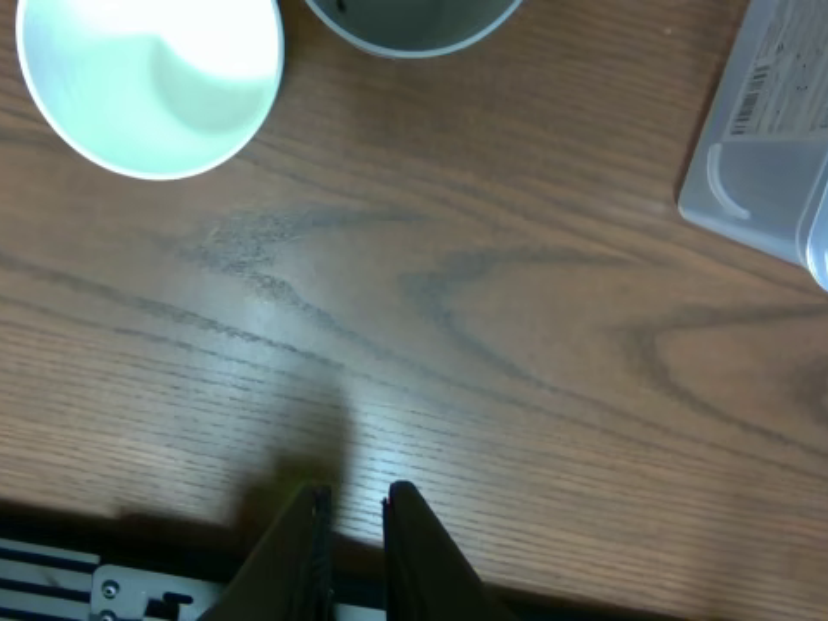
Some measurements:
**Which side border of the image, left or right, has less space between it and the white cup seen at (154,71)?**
left

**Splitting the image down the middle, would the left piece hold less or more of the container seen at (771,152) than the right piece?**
less

